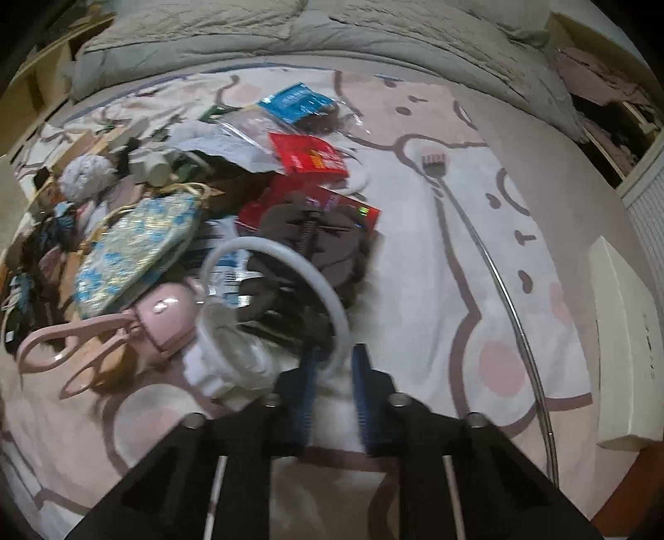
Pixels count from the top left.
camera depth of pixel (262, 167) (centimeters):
15
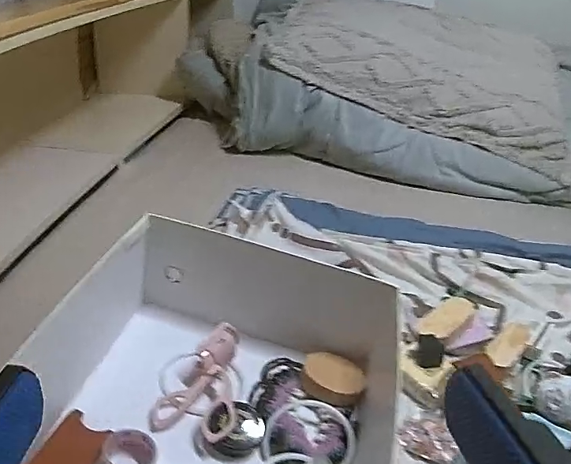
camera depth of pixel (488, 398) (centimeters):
9
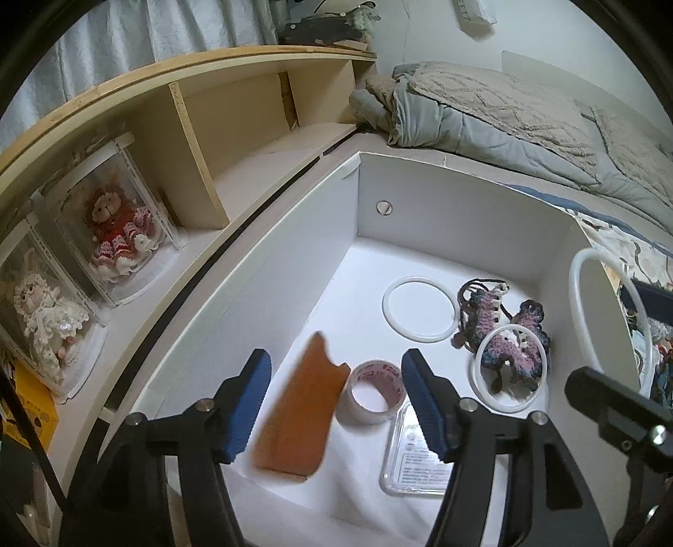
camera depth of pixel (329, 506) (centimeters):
13
